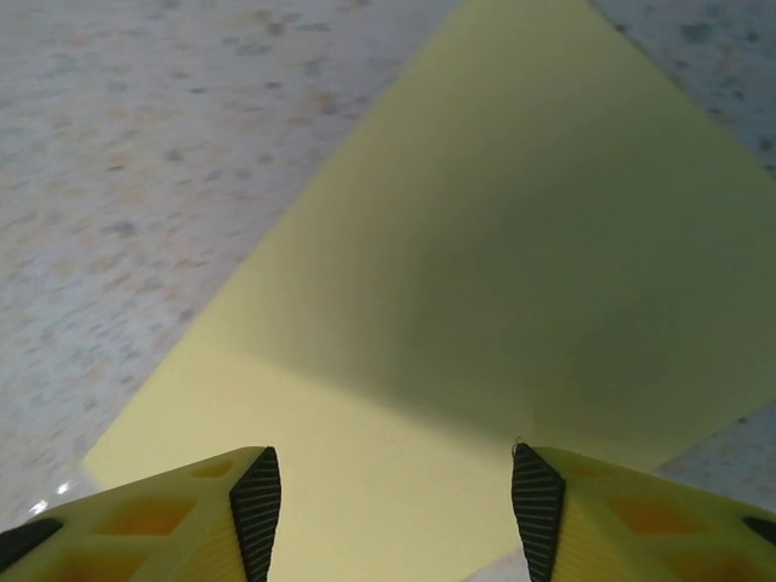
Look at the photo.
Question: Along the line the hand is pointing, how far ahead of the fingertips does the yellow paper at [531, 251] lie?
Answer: About 24 millimetres

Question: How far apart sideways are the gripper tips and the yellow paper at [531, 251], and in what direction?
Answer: Right by 28 millimetres

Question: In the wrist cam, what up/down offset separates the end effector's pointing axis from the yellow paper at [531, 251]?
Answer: Up by 37 millimetres

